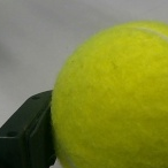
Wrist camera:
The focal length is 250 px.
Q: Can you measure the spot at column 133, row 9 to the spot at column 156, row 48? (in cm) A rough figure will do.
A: about 20 cm
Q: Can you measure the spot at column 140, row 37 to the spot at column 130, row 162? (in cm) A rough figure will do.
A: about 3 cm
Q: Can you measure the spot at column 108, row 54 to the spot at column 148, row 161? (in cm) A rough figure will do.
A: about 3 cm
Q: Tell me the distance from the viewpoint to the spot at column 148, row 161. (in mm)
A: about 57 mm
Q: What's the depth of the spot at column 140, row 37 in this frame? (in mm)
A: about 63 mm
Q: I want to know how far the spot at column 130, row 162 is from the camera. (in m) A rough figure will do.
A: about 0.06 m
